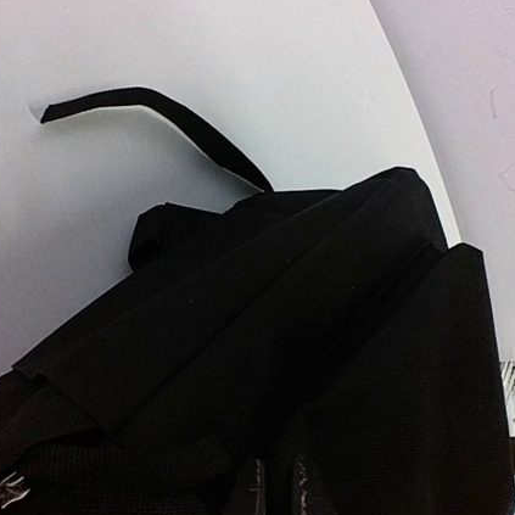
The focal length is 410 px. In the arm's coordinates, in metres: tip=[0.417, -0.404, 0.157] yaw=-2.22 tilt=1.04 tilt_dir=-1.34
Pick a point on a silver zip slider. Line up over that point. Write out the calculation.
Silver zip slider: at (10, 491)
Where the gripper would land: (284, 471)
Offset right in the image ≈ -0.058 m
Offset up in the image ≈ -0.010 m
Image right, in the arm's axes = (cos(yaw), sin(yaw)) = (cos(-2.22), sin(-2.22)) = (-0.605, -0.797)
Image up, in the arm's axes = (-sin(yaw), cos(yaw)) = (0.797, -0.605)
Move = offset right · image right + offset up · image up = -0.058 · (-0.605, -0.797) + (-0.010) · (0.797, -0.605) = (0.027, 0.052) m
New position = tip + move = (0.417, -0.404) + (0.027, 0.052) = (0.444, -0.352) m
Length of the move = √(0.027² + 0.052²) = 0.059 m
Lined up already (within 0.02 m)? 0.059 ≥ 0.02, so no
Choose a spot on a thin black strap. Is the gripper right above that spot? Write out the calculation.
Thin black strap: at (200, 132)
Where the gripper would land: (284, 471)
Offset right in the image ≈ 0.052 m, ignoring height (the point only appears left of the landing spot because of the viewpoint)
Offset up in the image ≈ 0.180 m
Image right, in the arm's axes = (cos(yaw), sin(yaw)) = (cos(-2.22), sin(-2.22)) = (-0.605, -0.797)
Image up, in the arm's axes = (-sin(yaw), cos(yaw)) = (0.797, -0.605)
Move = offset right · image right + offset up · image up = 0.052 · (-0.605, -0.797) + 0.180 · (0.797, -0.605) = (0.112, -0.150) m
New position = tip + move = (0.417, -0.404) + (0.112, -0.150) = (0.529, -0.554) m
Length of the move = √(0.112² + (-0.150)²) = 0.187 m
Lined up (within 0.02 m)? 0.187 ≥ 0.02, so no
